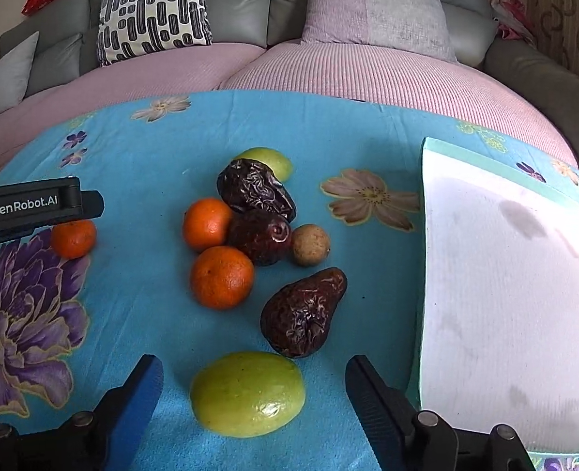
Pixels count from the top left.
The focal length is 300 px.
Is point [409, 431] nearer the camera than the green fruit near [249, 394], or is it the reverse?
point [409, 431]
the depth at the small tan fruit near [310, 245]?
16.8 centimeters
From this vantage point, how far off is the blue flowered cloth near [157, 152]?
28.3 centimeters
